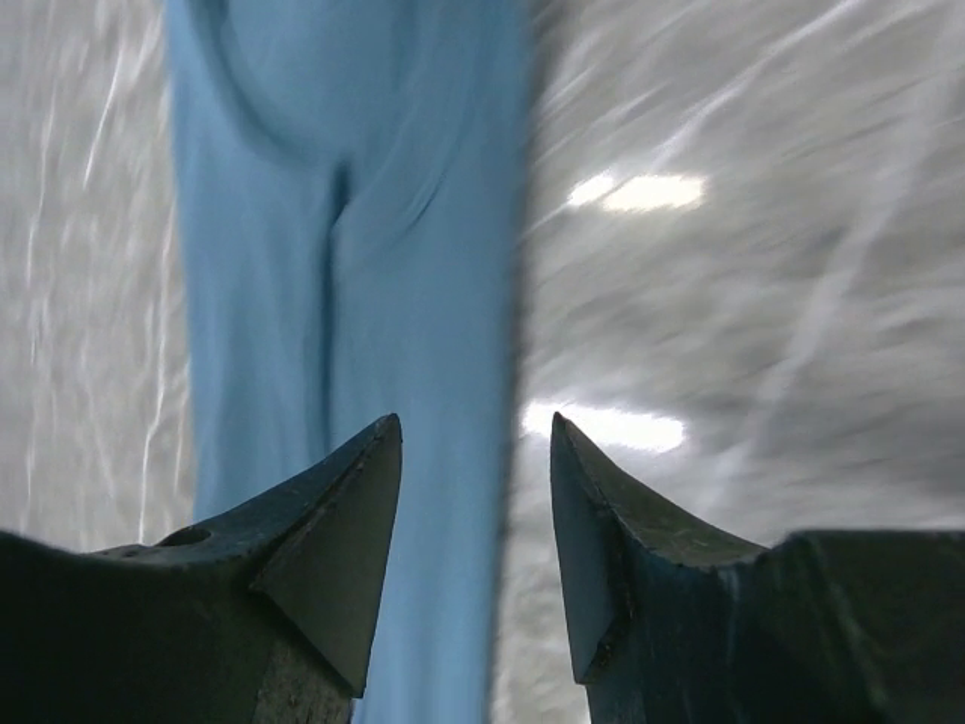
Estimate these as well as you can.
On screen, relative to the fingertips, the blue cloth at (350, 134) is higher.
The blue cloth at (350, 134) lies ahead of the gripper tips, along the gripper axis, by 14 centimetres.
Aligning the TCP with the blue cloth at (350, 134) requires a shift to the left.
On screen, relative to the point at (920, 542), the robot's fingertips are higher.
